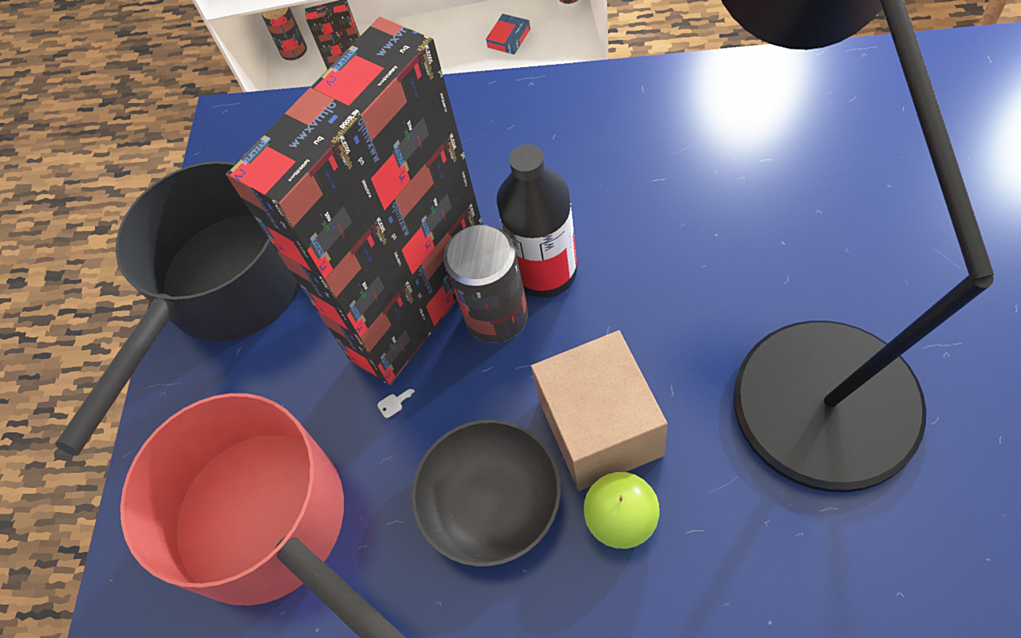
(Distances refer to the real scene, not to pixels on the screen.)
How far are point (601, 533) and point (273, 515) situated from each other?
0.313 metres

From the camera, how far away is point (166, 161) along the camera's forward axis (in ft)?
6.318

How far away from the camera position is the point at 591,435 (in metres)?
0.710

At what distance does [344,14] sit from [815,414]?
4.692 feet

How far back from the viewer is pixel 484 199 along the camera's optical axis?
0.946 m

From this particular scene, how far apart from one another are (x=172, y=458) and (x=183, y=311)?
0.149 m

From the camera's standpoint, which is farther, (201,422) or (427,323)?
(427,323)

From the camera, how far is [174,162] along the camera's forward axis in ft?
6.303

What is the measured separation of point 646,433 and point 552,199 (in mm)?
223

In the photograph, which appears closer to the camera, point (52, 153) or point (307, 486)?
point (307, 486)

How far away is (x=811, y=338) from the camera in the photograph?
797 mm

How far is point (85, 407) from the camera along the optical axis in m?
0.743

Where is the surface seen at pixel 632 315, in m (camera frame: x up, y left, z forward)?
(0.004, -0.123, 0.853)

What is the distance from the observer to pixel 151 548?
2.410ft

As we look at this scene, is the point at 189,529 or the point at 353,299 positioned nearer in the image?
the point at 353,299

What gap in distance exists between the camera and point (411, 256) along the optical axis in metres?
0.765

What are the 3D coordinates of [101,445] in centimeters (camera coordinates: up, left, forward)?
(-24.0, 77.5, 159.3)

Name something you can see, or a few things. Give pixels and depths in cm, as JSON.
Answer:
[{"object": "key", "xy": [394, 403], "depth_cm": 83.4}, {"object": "box", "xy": [367, 195], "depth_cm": 66.4}]
